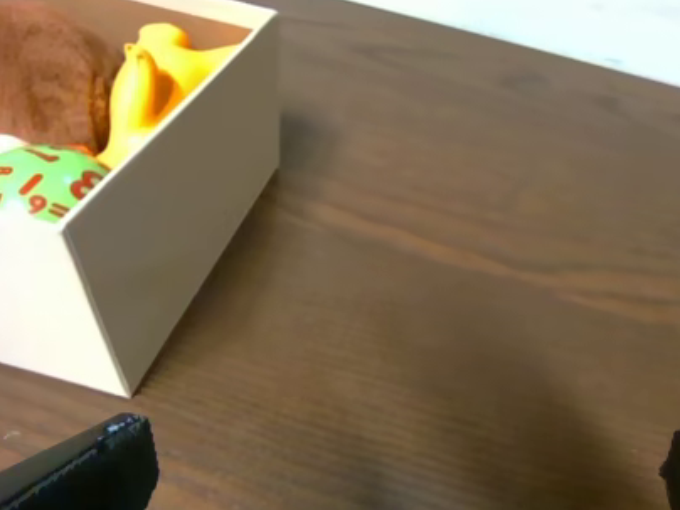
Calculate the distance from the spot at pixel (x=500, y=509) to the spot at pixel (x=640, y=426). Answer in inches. 3.5 inches
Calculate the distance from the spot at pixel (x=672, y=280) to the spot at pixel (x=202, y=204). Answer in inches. 11.2 inches
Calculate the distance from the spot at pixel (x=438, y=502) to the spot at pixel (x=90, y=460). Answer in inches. 6.9 inches
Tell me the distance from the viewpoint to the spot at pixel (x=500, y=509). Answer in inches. 8.7 inches
